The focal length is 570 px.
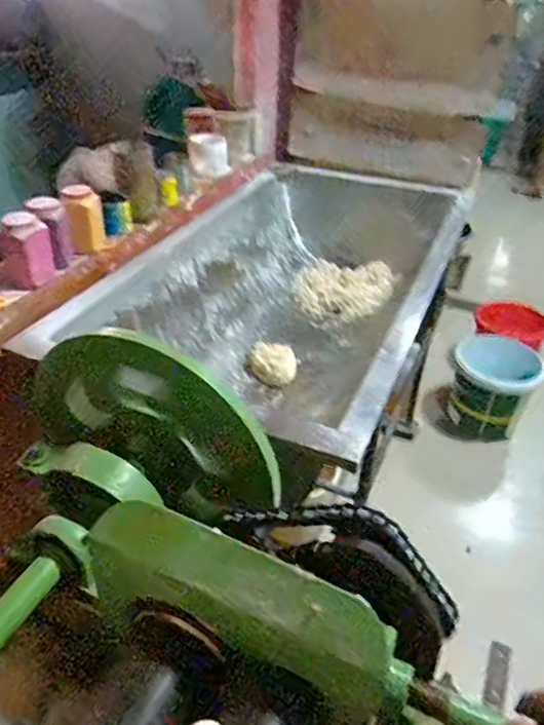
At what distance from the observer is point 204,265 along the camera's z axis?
1.667m

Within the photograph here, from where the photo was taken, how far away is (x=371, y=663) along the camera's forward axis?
1.789ft

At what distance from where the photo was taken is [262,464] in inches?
34.49

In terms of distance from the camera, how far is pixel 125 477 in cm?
81.4

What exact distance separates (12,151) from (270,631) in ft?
6.650

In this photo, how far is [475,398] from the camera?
2219 mm

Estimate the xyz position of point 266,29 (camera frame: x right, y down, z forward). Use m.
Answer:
(-0.018, -1.044, 1.798)

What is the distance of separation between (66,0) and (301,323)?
4.642 ft

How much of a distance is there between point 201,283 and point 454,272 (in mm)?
915

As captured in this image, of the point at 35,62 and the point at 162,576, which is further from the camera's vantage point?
the point at 35,62

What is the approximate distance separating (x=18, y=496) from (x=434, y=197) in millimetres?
1592

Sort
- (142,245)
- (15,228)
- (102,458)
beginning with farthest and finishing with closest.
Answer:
(142,245) > (15,228) > (102,458)

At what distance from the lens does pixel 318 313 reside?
1971 millimetres

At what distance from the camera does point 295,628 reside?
564 millimetres

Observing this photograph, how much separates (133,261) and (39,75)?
1057 mm

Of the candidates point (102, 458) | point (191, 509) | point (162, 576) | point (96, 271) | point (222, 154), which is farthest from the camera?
point (222, 154)

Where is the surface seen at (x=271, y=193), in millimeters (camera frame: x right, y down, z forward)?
(-2, -600, 2038)

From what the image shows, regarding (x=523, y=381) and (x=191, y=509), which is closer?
(x=191, y=509)

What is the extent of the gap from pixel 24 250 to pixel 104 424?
18.05 inches

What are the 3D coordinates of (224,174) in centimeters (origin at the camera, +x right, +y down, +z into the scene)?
(-15.2, -59.9, 182.3)

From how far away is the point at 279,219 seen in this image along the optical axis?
209.5cm

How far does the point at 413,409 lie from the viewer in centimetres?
222.7

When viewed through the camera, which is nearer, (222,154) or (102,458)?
(102,458)
